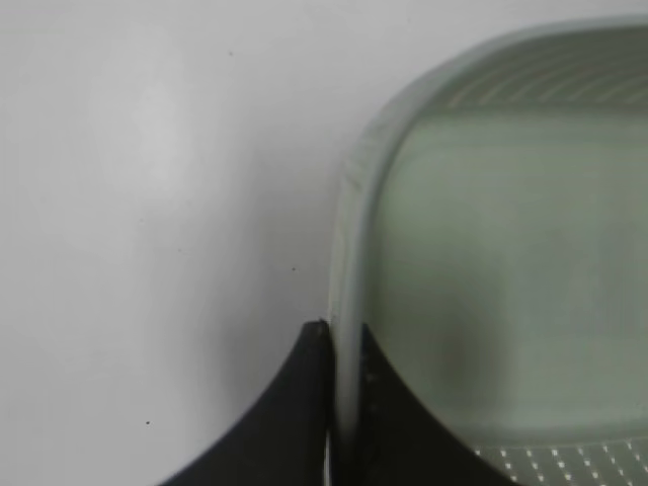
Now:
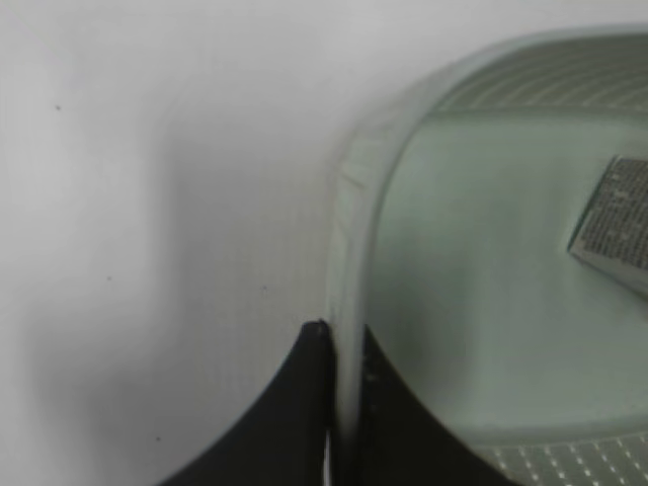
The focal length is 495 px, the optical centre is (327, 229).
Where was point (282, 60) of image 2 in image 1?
[370, 24]
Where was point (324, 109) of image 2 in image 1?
[397, 55]
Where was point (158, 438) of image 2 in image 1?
[300, 272]
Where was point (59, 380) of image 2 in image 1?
[242, 230]
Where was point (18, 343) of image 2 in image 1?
[220, 206]
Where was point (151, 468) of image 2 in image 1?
[296, 291]
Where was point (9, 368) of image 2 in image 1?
[215, 221]
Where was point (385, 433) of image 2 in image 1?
on the gripper
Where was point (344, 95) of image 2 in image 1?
[410, 44]
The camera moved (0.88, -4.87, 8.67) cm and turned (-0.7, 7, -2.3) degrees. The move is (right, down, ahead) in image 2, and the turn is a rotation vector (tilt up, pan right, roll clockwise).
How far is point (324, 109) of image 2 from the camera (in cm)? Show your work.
In image 1: (397, 55)
Lens distortion: small
Without the rotation = (397, 55) rotated by (0.7, -7, 2.3) degrees = (343, 52)
Shift in y = 52 - 109 = -57 px
Pixels from centre = 52 - 229 = -177 px
Depth = (focal length * move down - pixels from centre * move ahead) / shift = (495 * (-4.87) - (-177) * 8.67) / (-57) = (-2410.65 - (-1534.59)) / (-57) = -876.06 / (-57) = 15.4 cm
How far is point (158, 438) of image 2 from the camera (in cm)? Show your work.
In image 1: (300, 272)
Lens distortion: small
Without the rotation = (300, 272) rotated by (0.7, -7, 2.3) degrees = (237, 264)
Shift in y = 264 - 438 = -174 px
Pixels from centre = 264 - 229 = 35 px
Depth = (focal length * move down - pixels from centre * move ahead) / shift = (495 * (-4.87) - 35 * 8.67) / (-174) = (-2410.65 - 303.45) / (-174) = -2714.1 / (-174) = 15.6 cm
